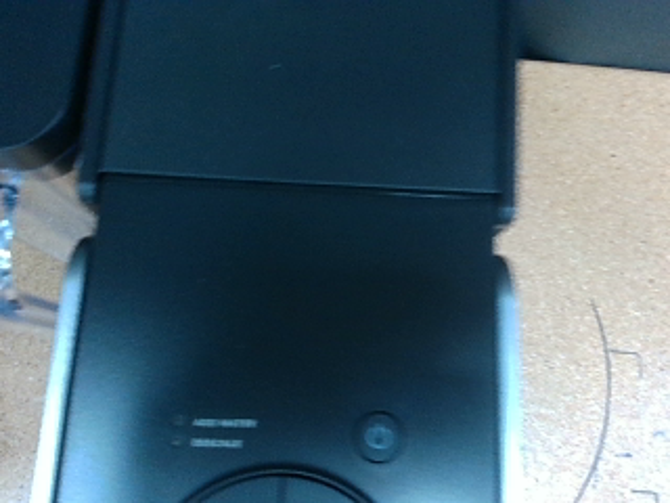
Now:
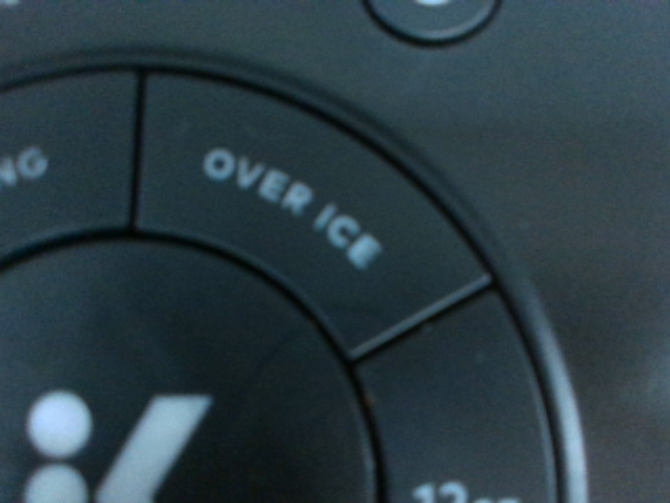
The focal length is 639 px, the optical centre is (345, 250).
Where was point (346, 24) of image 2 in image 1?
[354, 454]
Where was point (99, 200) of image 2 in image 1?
out of view
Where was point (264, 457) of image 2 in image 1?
out of view
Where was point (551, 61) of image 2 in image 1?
[423, 468]
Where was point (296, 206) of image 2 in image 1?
out of view
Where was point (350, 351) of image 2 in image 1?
out of view
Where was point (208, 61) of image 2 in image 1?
[308, 469]
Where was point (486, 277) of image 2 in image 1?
out of view
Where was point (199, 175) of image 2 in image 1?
out of view
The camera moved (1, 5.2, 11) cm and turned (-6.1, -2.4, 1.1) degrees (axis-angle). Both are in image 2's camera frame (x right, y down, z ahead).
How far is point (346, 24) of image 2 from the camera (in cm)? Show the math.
Match in image 1: (354, 454)
Lens distortion: small
Corrected for the turn = (354, 454) rotated by (6.1, 2.4, -1.1) degrees = (383, 381)
Parallax in y = 381 - 24 = 357 px
Pixels from centre = 381 - 250 = 131 px
Depth = (focal length * move down - pixels from centre * move ahead) / parallax = (639 * 5.2 - 131 * 11) / 357 = (3322.8 - 1441) / 357 = 1881.8 / 357 = 5.3 cm
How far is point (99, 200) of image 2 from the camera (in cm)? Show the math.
Match in image 1: out of view, so can't triangulate
Depth ≈ 5.1 cm
